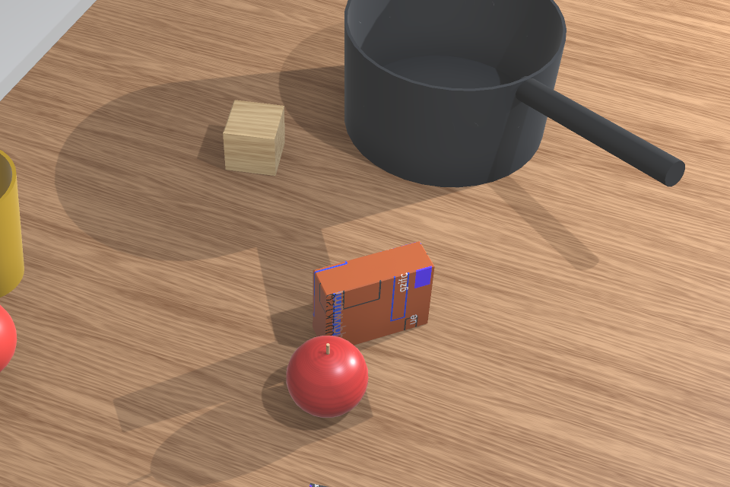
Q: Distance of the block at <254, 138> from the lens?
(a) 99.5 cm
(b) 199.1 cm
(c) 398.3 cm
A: a
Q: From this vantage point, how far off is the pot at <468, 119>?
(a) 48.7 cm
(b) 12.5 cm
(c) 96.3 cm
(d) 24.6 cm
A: c
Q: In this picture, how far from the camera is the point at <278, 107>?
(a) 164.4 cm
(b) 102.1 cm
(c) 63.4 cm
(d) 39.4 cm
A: b
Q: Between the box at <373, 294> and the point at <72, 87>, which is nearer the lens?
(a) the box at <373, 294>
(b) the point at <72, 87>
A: a
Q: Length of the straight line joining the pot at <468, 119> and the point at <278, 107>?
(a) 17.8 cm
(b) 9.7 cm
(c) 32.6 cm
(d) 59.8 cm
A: a
